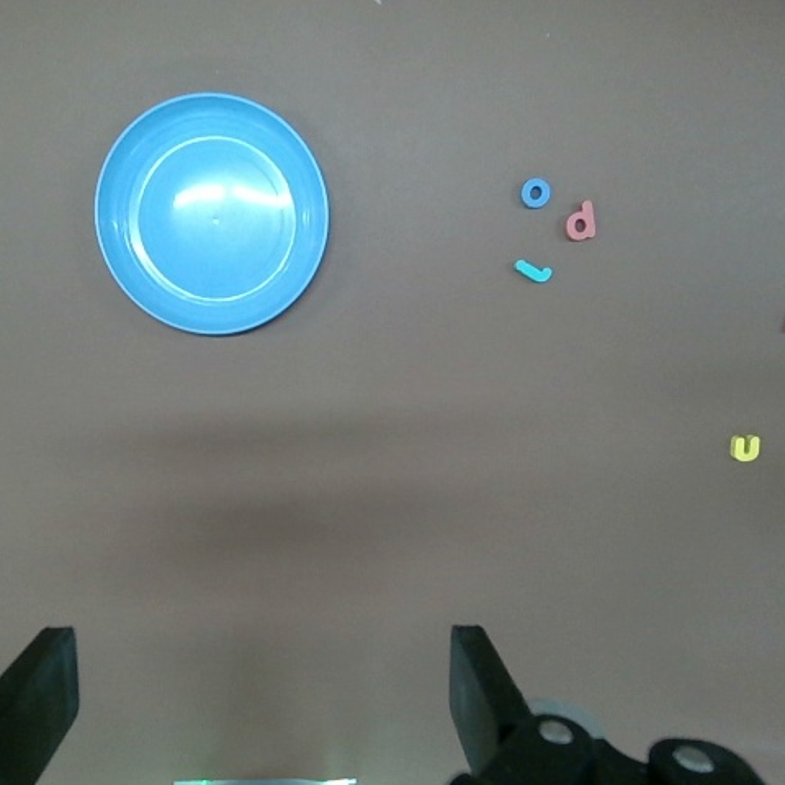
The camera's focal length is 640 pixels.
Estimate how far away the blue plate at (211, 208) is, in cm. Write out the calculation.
Actual size ≈ 19.7 cm
Opposite edges: (127, 129), (295, 298)
Size in the image = √((295 - 127)² + (298 - 129)²) = 238 px
Depth = focal length · actual size / size in the image = 640 · 19.7 / 238 = 53.0 cm
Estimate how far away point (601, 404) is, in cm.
59.4
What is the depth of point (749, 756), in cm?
66.5
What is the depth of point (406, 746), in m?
0.660
